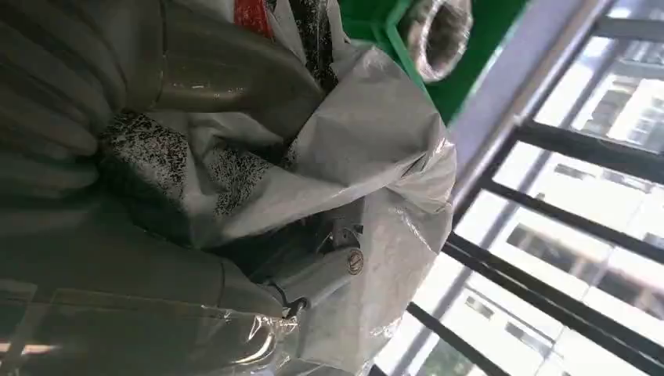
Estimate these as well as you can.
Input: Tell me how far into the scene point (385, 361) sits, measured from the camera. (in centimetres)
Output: 250.4
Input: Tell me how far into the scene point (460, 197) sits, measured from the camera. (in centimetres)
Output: 273.1
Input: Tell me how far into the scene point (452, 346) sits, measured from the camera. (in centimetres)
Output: 231.1
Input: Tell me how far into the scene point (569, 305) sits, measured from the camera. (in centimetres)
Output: 204.0
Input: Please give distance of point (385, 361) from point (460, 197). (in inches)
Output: 54.8
